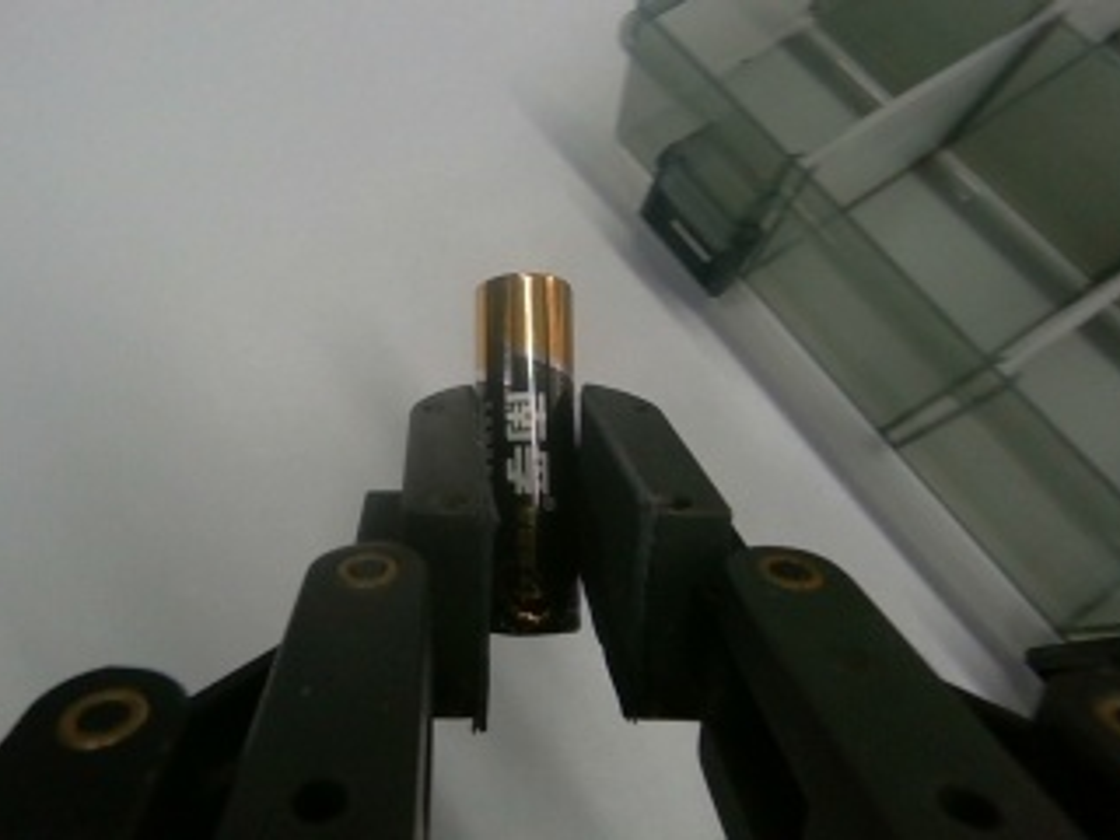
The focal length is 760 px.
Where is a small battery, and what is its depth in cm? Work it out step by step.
Position in the image: (526, 397)
Opposite edges: (523, 274), (529, 631)
Size in pixels = sqrt((529 - 523)^2 + (631 - 274)^2) = 357 px
Actual size: about 4.5 cm
Depth = focal length * actual size / size in pixels = 760 * 4.5 / 357 = 9.6 cm
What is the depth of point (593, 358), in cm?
17.2
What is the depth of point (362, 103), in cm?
19.7
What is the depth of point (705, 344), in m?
0.171
